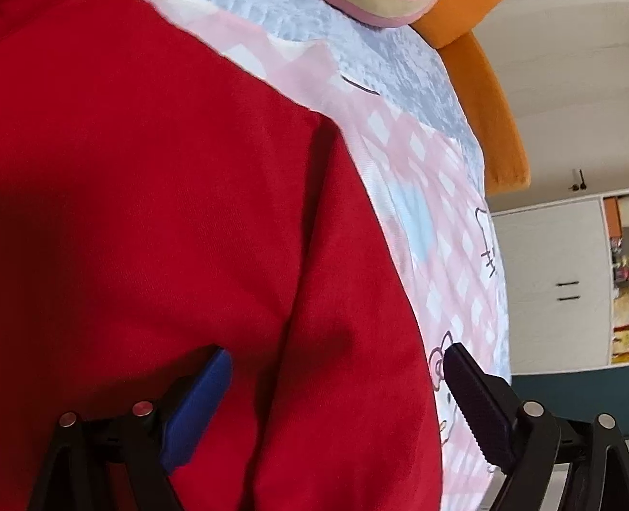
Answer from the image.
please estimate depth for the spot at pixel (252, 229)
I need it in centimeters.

13.1 centimeters

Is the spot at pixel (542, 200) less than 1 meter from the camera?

No

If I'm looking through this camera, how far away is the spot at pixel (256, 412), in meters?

0.117 meters

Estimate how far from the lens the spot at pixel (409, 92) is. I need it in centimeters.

41.4 centimeters

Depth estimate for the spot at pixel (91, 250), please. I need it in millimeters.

81 millimeters

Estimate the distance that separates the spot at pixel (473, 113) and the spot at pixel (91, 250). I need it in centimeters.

78.7 centimeters

